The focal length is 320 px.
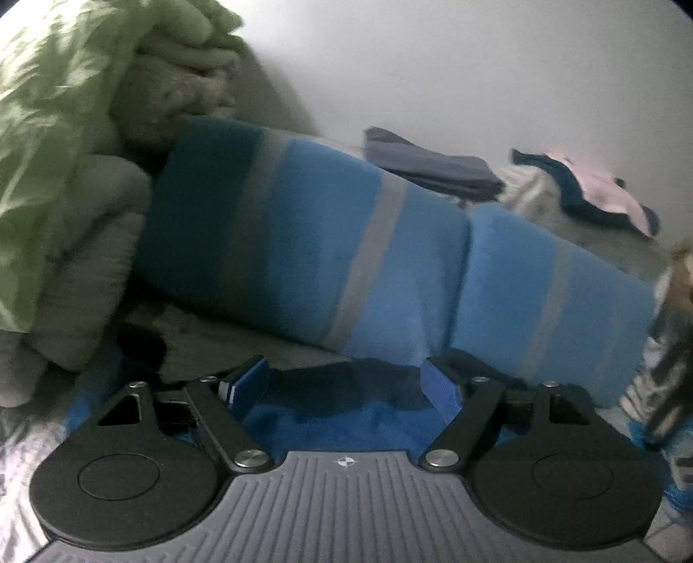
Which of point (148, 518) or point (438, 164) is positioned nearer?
point (148, 518)

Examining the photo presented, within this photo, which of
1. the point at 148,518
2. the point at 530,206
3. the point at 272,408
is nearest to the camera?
the point at 148,518

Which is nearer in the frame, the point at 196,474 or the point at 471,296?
the point at 196,474

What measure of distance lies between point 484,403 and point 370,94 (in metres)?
0.798

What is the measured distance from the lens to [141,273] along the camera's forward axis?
44.8 cm

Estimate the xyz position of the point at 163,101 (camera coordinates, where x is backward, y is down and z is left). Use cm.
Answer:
(-37.4, -29.3, 28.4)

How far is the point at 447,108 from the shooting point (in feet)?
2.219

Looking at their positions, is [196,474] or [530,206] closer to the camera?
[196,474]

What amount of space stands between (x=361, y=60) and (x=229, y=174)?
0.494 metres

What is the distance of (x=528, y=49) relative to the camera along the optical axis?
0.561 m

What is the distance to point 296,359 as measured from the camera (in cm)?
50.2

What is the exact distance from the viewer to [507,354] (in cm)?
53.8

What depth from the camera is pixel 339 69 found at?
0.669m

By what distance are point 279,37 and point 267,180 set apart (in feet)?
1.755

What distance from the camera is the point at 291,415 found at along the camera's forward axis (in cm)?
38.8

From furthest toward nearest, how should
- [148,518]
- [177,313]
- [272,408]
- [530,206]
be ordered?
[530,206] → [177,313] → [272,408] → [148,518]

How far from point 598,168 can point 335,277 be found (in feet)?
2.660

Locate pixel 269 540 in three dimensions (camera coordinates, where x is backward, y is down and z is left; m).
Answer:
(-0.039, 0.040, 0.013)

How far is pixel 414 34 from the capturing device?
60.4 cm

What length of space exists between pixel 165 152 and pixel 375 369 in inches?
19.80

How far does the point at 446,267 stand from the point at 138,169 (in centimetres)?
51.9

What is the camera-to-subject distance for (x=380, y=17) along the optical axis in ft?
1.952

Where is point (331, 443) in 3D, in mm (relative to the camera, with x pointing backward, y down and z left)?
(-364, 186, 20)
